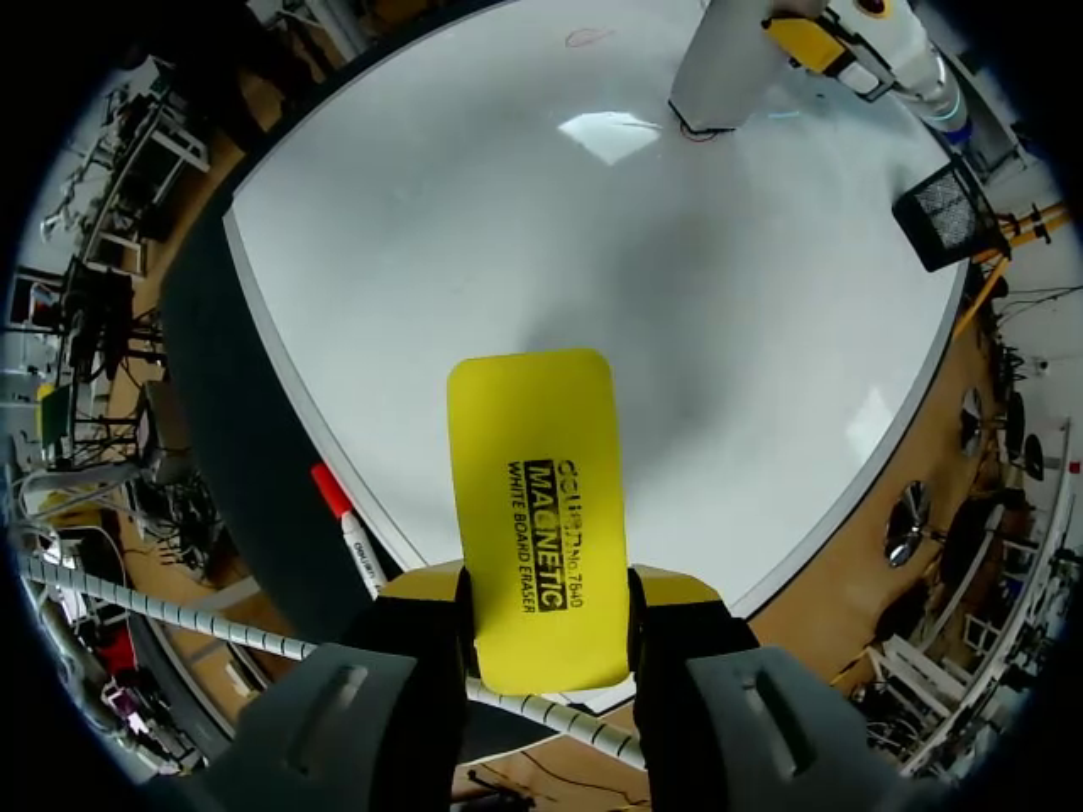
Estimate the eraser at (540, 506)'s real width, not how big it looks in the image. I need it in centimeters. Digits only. 5
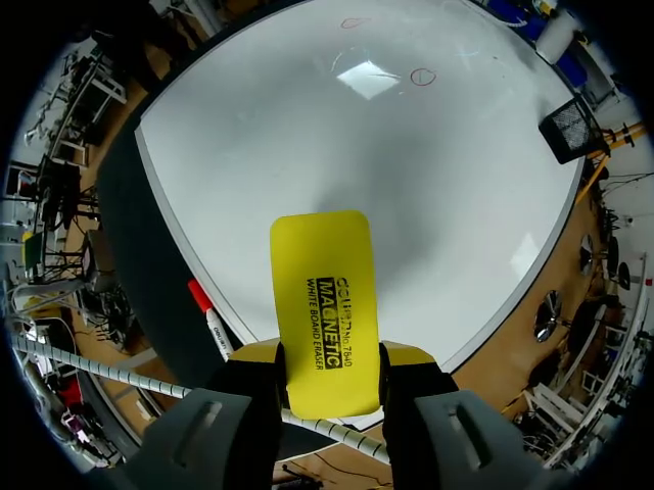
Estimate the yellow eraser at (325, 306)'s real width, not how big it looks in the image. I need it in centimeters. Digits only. 5
